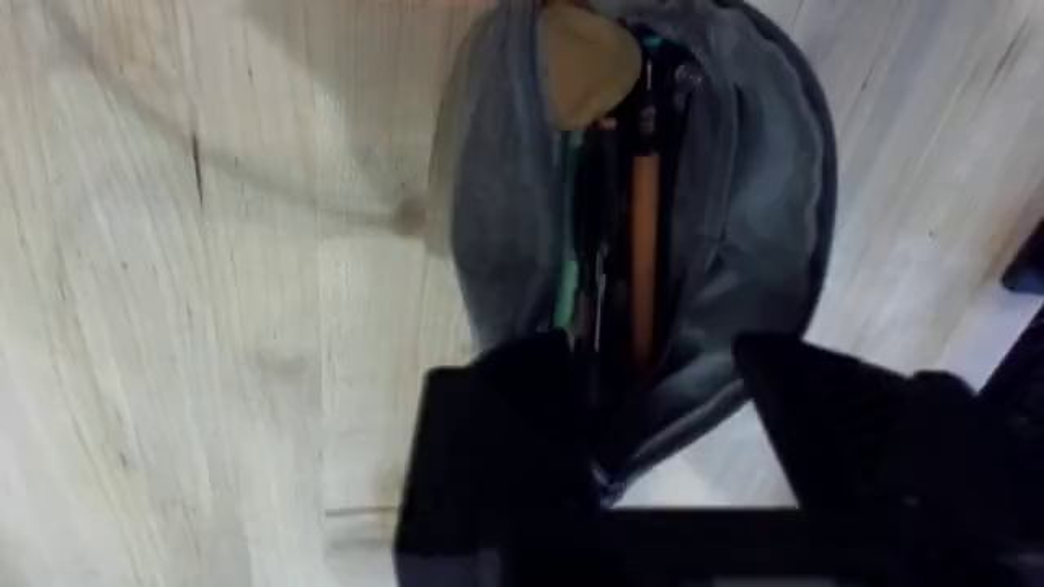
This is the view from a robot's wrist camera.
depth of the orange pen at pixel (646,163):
22 centimetres
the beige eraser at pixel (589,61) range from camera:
20 centimetres
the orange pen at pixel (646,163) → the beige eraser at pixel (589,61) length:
4 centimetres
